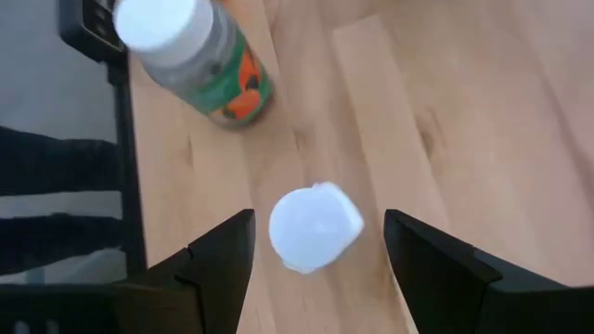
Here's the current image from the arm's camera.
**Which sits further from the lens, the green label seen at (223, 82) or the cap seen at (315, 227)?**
the green label

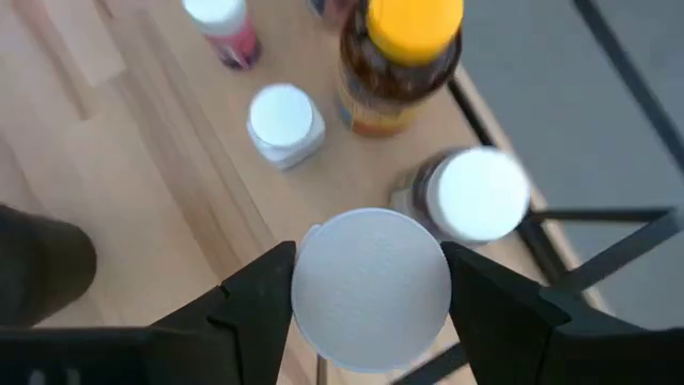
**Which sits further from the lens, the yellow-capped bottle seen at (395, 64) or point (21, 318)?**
point (21, 318)

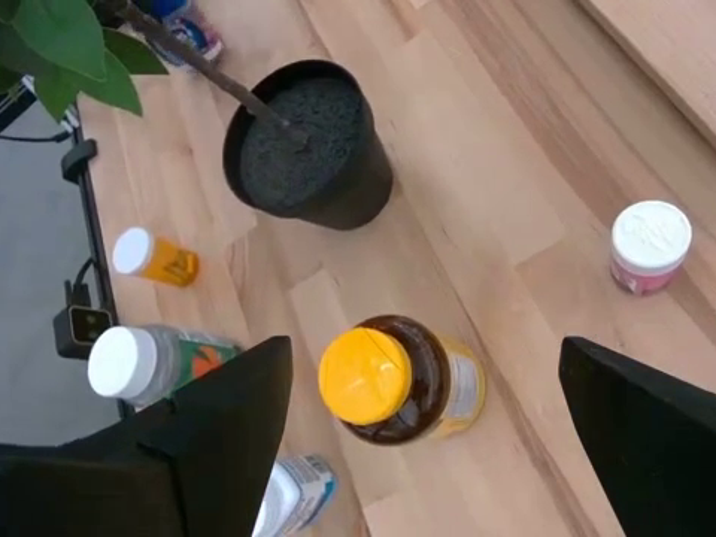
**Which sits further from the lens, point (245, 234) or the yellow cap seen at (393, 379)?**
point (245, 234)

